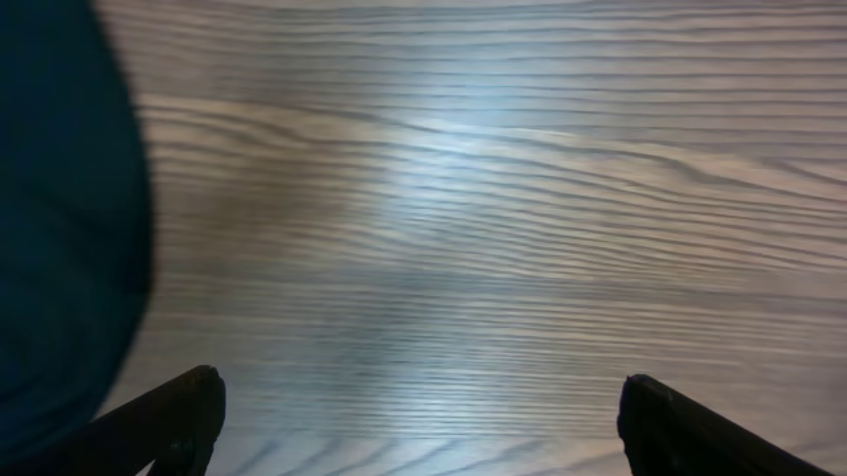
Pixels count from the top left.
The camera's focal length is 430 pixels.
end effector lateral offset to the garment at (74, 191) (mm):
left 149
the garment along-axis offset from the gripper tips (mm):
101
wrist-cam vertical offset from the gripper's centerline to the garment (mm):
up 11
